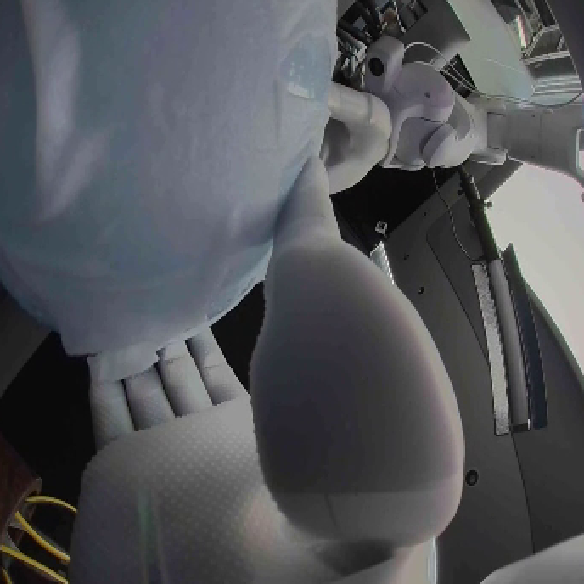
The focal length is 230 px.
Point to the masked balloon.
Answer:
(136, 111)

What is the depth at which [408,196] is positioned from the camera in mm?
2393

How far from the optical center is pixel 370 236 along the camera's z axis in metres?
2.718

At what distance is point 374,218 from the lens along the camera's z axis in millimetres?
2608

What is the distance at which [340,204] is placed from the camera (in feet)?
8.524
